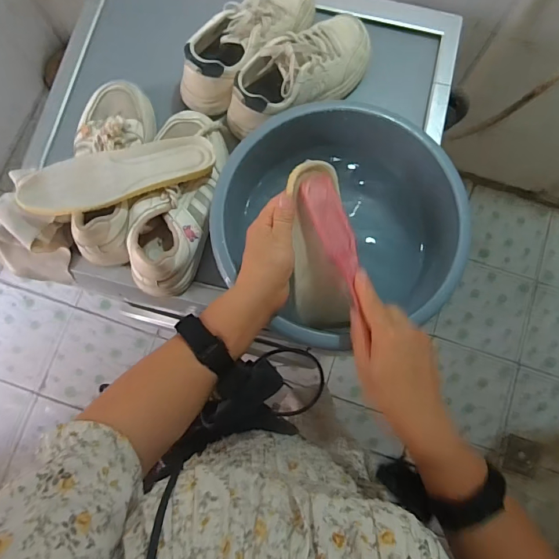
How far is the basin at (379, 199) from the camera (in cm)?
52.8
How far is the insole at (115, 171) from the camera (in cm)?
50.7
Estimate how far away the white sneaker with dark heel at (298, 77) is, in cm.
57.5
